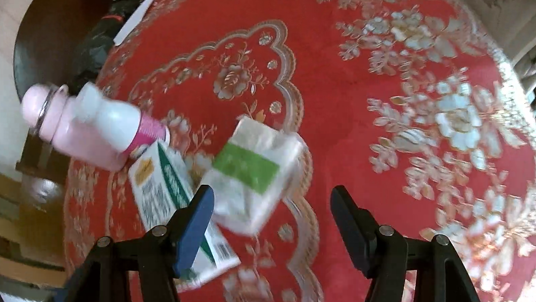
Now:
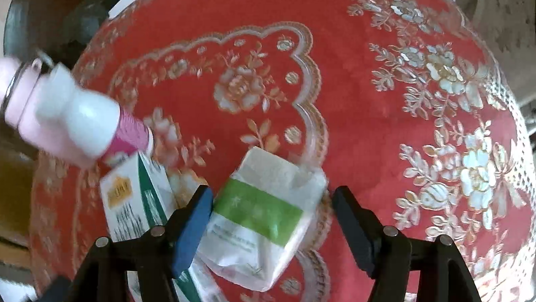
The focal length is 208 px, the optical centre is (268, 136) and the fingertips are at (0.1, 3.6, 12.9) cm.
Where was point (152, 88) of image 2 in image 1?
[164, 95]
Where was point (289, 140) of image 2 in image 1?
[272, 111]
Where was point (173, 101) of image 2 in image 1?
[182, 102]
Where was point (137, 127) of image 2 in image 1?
[155, 125]
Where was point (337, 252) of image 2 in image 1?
[321, 197]
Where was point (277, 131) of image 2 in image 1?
[263, 106]
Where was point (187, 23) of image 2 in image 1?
[185, 37]
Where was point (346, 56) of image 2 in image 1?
[316, 37]
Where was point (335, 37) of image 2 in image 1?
[306, 24]
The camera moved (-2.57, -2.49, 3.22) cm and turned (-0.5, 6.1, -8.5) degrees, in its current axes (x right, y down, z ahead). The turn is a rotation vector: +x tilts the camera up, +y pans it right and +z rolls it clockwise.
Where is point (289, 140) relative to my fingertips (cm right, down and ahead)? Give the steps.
In image 1: (272, 111)
Lens distortion: small
With the camera's turn undone = (272, 111) rotated by (0.5, -6.1, 8.5) degrees = (254, 108)
Shift in x = 254 − 289 = -35 px
Pixels from centre = 254 − 268 = -14 px
Depth = (focal length × move right − pixels from centre × move ahead) / shift = (208 × (-2.57) − (-14) × 3.22) / (-35) = (-534.56 − (-45.08)) / (-35) = -489.48 / (-35) = 14.0 cm
Right of the camera = (x − centre x) × depth / focal length = (289 − 268) × 14.0 / 208 = 1.4 cm
Down from the camera = (y − centre y) × depth / focal length = (140 − 136) × 14.0 / 208 = 0.3 cm
From the fingertips = (right, down, depth) − fingertips = (1.4, 0.3, 14.0) − (0.1, 3.6, 12.9) = (1.3, -3.3, 1.1) cm
If I closed now, would that point be between the fingertips? no
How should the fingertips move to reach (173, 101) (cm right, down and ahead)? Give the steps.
In image 1: (182, 102)
Lens distortion: too large to triangulate
Depth ≈ 17.9 cm
Right of the camera ≈ -9.0 cm
Down from the camera ≈ -3.2 cm
From the fingertips = (right, down, depth) − fingertips = (-9.0, -3.2, 17.9) − (0.1, 3.6, 12.9) = (-9.1, -6.8, 5.0) cm
If I closed now, would that point be between the fingertips? no
